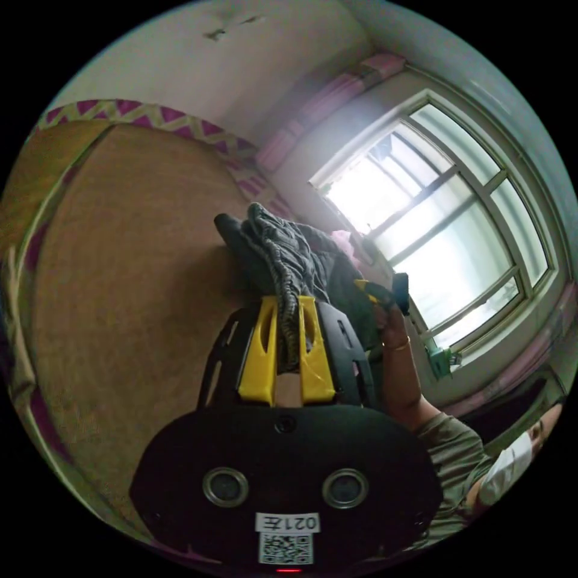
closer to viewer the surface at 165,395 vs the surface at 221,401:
surface at 221,401
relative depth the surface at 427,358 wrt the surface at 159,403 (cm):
79.0
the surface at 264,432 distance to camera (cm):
4.3
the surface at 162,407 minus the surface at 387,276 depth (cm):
-97.8
